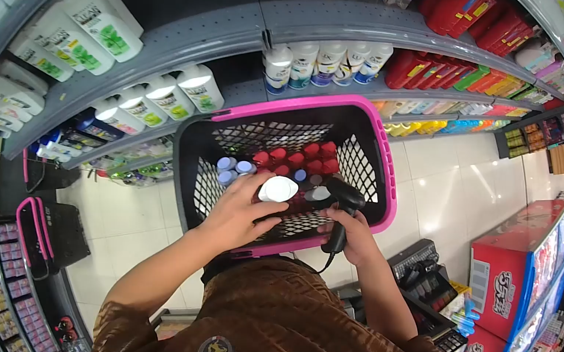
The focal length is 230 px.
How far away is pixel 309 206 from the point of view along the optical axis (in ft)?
3.151

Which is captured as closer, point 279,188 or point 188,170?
point 279,188

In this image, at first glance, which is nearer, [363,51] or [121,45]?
[121,45]

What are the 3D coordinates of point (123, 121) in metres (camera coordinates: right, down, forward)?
(-0.463, -0.169, 0.535)

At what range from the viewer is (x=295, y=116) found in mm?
662

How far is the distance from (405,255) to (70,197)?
9.011 feet

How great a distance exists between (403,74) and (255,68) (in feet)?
1.561

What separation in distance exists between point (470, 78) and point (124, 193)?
223.7cm

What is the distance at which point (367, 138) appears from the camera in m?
0.633

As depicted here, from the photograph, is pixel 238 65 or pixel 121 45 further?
pixel 238 65

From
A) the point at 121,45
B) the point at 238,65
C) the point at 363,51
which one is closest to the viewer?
the point at 121,45

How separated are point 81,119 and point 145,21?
0.332 meters

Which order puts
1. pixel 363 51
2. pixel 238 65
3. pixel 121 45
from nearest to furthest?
pixel 121 45 → pixel 363 51 → pixel 238 65

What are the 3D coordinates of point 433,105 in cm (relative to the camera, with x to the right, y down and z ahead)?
(78.1, -37.7, 94.1)

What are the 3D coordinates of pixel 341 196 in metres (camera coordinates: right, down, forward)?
(0.121, 0.041, 0.451)

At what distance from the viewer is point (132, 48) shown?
0.304m

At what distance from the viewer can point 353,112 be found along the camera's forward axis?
0.655m

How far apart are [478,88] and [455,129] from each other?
708 mm

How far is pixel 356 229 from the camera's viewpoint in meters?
0.397

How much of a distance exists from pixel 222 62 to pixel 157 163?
2.130 feet

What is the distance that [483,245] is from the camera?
1371mm

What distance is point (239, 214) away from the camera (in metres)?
0.361

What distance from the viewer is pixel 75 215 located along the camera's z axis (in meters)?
1.253
